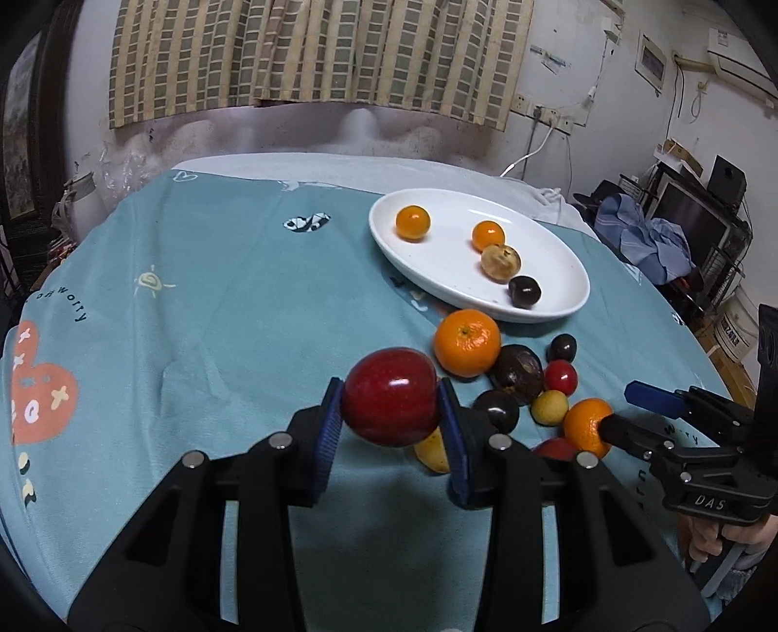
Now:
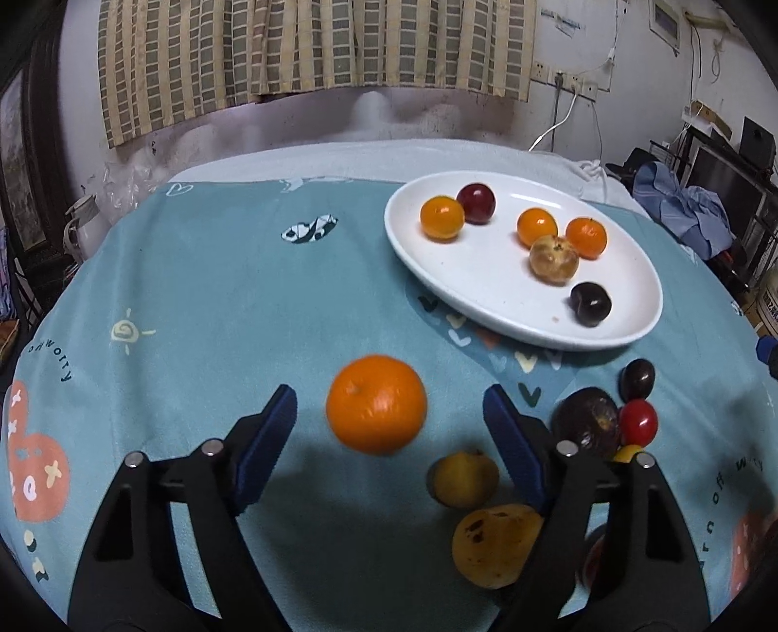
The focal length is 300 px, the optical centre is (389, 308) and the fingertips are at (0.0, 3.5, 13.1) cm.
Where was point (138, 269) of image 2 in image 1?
[157, 236]
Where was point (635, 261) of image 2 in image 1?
[571, 267]
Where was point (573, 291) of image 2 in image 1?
[510, 281]
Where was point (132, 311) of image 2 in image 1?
[155, 267]
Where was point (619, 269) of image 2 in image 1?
[556, 271]
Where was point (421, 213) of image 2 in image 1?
[397, 217]
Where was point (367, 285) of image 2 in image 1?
[352, 265]
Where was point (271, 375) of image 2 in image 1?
[278, 319]
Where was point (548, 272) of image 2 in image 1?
[495, 270]
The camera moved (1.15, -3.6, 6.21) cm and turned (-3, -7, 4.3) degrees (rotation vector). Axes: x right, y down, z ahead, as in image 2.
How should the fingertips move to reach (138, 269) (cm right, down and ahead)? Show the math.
Match in image 1: (157, 236)
Lens distortion: too large to triangulate
Depth ≈ 21.3 cm
Right of the camera ≈ -24.3 cm
Down from the camera ≈ -3.8 cm
From the fingertips = (right, down, depth) - fingertips = (-24.3, -3.8, 21.3) - (0.0, 3.5, 13.1) = (-24.3, -7.3, 8.2) cm
Between the fingers? no
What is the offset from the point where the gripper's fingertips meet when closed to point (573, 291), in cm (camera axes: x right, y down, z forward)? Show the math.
Match in image 1: (510, 281)
Lens distortion: large, but it has little effect on this depth
Without the rotation = (510, 281) rotated by (3, 7, -4.3) degrees = (553, 252)
Disparity in y = 252 - 291 = -39 px
Pixels from centre = 252 - 308 = -56 px
Depth = (focal length · move down - pixels from centre · move ahead) / disparity = (300 · (-3.6) - (-56) · 6.21) / (-39) = (-1080 - (-347.76)) / (-39) = -732.24 / (-39) = 18.8 cm
Right of the camera ≈ 13.4 cm
Down from the camera ≈ -1.2 cm
From the fingertips = (right, down, depth) - fingertips = (13.4, -1.2, 18.8) - (0.0, 3.5, 13.1) = (13.4, -4.7, 5.7) cm
Between the fingers? no
